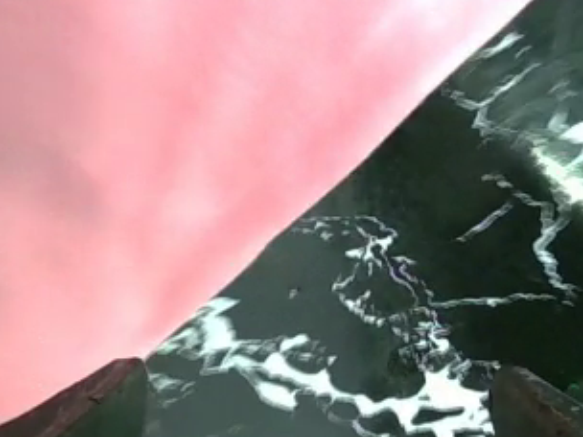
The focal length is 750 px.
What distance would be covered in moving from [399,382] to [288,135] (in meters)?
0.097

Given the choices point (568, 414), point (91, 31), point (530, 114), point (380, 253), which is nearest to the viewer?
point (568, 414)

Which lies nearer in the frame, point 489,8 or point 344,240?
point 489,8

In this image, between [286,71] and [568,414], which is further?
[286,71]

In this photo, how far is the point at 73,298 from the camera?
0.619 feet

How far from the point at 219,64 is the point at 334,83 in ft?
0.080

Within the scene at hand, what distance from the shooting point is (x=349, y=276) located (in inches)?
7.69

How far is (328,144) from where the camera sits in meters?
0.170

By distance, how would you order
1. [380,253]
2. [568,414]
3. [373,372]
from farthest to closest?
[373,372] > [380,253] > [568,414]

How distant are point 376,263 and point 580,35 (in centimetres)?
7.2

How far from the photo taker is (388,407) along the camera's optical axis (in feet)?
0.763

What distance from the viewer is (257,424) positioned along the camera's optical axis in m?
0.230

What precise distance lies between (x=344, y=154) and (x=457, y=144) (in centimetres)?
2.7

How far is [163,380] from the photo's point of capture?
212 mm

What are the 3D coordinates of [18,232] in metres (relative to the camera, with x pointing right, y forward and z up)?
(-0.062, 0.174, -0.004)

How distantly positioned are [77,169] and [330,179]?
5.6 centimetres

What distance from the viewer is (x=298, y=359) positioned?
0.213 m

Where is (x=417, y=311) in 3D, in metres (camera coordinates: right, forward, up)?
(0.035, 0.207, -0.026)

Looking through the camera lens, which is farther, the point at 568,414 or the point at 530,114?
the point at 530,114

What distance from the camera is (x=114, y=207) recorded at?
17.3 centimetres

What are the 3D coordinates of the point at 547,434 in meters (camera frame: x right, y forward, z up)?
(0.040, 0.111, -0.033)

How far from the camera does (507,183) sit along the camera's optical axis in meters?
0.182

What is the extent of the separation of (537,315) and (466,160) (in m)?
0.064
